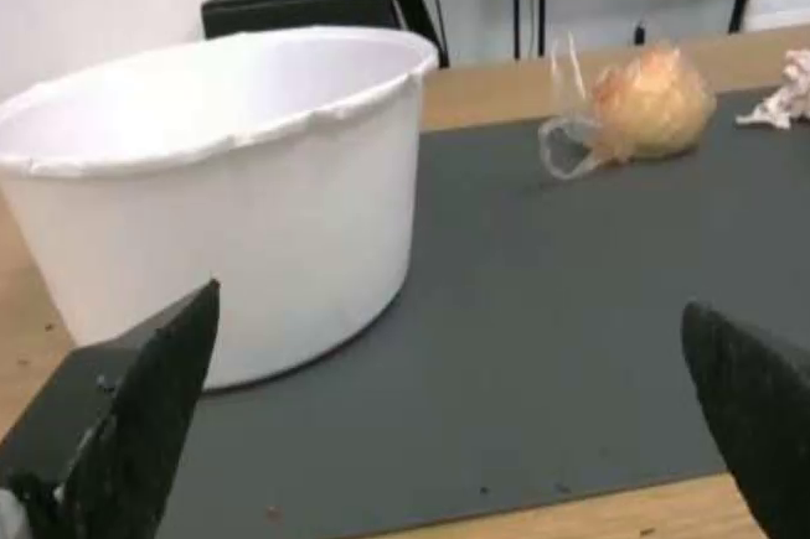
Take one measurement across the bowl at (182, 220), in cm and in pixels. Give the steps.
Real span: about 17.4 cm
Edges: (30, 253), (415, 170)
Span in pixels = sqrt((415 - 30)^2 + (253 - 170)^2) = 394 px
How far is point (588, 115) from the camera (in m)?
0.465
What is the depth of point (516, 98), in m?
0.633
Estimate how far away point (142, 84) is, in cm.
38.6
